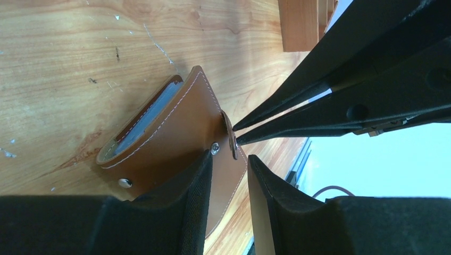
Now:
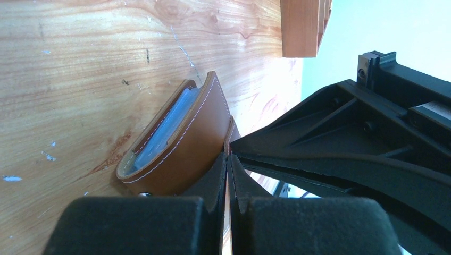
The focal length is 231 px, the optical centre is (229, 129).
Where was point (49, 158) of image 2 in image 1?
[8, 154]
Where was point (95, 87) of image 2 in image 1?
[58, 86]
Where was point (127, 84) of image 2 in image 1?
[95, 82]
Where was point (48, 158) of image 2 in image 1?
[7, 155]
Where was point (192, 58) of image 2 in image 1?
[171, 55]
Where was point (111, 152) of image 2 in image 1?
[80, 149]
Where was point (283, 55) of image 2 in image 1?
[284, 50]
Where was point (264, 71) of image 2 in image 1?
[261, 66]
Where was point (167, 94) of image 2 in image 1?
[143, 91]
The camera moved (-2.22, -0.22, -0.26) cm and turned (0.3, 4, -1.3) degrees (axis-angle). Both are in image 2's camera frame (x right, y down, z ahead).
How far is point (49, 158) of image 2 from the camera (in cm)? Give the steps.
In image 1: (8, 154)
Lens distortion: small
Without the rotation = (8, 154) rotated by (-0.3, -4, 1.3) degrees = (-26, 152)
Shift in x = -26 - 49 = -75 px
Pixels from centre = -26 - 229 = -255 px
Depth = (focal length · move right - pixels from centre · move ahead) / shift = (231 · (-2.22) - (-255) · (-0.26)) / (-75) = (-512.82 - 66.3) / (-75) = -579.12 / (-75) = 7.7 cm
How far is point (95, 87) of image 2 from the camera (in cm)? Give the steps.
In image 1: (58, 86)
Lens distortion: small
Without the rotation = (58, 86) rotated by (-0.3, -4, 1.3) degrees = (33, 81)
Shift in x = 33 - 95 = -62 px
Pixels from centre = 33 - 229 = -196 px
Depth = (focal length · move right - pixels from centre · move ahead) / shift = (231 · (-2.22) - (-196) · (-0.26)) / (-62) = (-512.82 - 50.96) / (-62) = -563.78 / (-62) = 9.1 cm
